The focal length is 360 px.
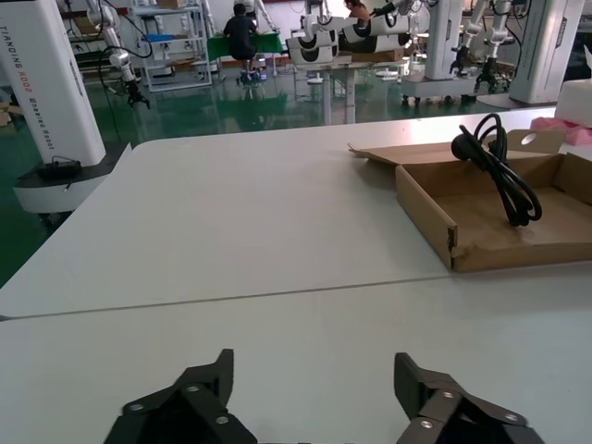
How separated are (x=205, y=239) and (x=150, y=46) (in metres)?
4.94

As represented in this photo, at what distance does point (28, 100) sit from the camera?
1.74 m

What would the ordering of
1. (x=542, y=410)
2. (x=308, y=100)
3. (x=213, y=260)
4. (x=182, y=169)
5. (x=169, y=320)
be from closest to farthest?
(x=542, y=410) → (x=169, y=320) → (x=213, y=260) → (x=182, y=169) → (x=308, y=100)

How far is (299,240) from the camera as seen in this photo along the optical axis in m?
0.43

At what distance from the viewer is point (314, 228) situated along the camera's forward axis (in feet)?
1.50

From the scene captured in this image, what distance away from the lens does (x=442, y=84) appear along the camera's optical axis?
3421 millimetres

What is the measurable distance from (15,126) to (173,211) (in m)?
4.89

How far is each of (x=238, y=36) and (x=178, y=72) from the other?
1.28 meters

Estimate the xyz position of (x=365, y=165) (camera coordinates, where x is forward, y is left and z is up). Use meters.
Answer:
(0.631, -0.126, 0.096)

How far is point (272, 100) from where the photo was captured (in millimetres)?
4204

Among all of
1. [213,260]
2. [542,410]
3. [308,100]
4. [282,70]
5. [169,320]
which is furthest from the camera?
[282,70]

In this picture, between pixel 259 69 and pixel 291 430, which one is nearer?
pixel 291 430

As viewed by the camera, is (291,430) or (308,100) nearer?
(291,430)

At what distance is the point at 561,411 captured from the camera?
0.770 ft

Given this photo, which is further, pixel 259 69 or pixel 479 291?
pixel 259 69

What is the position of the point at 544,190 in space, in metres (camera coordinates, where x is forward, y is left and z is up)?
(0.500, -0.349, 0.042)

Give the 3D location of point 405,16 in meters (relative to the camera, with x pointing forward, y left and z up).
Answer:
(1.941, -0.605, 1.101)

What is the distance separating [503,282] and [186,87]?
16.822 feet

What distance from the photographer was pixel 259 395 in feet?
0.85

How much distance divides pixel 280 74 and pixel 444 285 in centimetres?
558.7

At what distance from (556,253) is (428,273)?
0.392ft

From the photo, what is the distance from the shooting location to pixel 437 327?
0.30m

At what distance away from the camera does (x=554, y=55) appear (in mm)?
2707
